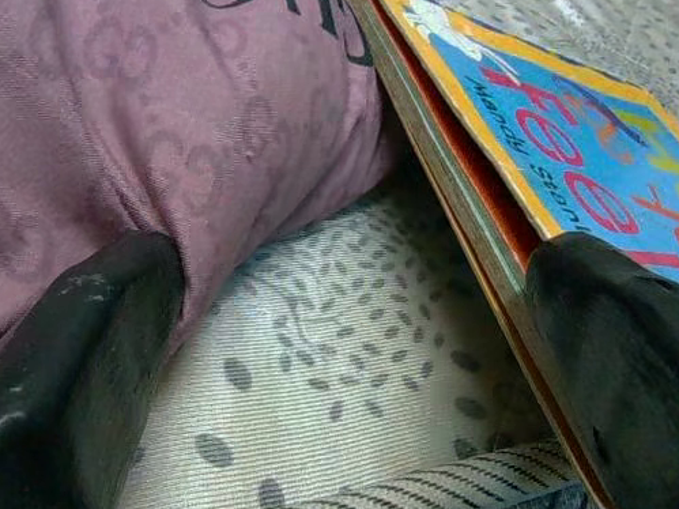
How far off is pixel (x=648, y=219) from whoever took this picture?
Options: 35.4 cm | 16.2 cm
16.2 cm

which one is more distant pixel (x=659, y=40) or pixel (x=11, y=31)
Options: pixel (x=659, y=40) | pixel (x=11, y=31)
pixel (x=659, y=40)

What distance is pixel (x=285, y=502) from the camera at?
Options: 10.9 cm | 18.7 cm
10.9 cm

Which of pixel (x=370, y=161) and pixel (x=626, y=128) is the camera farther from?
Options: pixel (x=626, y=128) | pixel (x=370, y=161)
pixel (x=626, y=128)

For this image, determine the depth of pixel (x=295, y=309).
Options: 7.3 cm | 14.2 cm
14.2 cm

